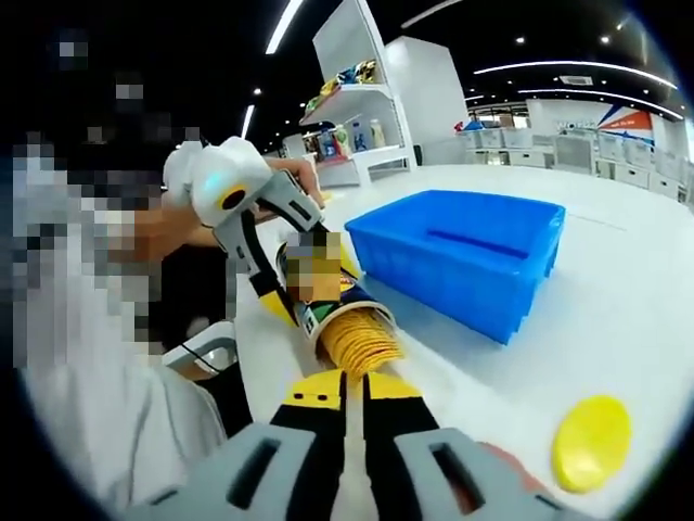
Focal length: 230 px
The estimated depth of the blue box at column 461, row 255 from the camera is 14.9cm.
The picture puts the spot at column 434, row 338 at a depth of 18.3cm.
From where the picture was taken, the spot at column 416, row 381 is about 15.0cm away.
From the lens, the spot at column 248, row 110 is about 334.2cm away.
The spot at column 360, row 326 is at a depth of 14.8cm.
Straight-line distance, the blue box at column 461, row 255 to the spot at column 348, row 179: 108.0cm.
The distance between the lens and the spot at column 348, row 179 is 113.6cm.
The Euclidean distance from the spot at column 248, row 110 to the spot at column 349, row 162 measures 398.0cm.
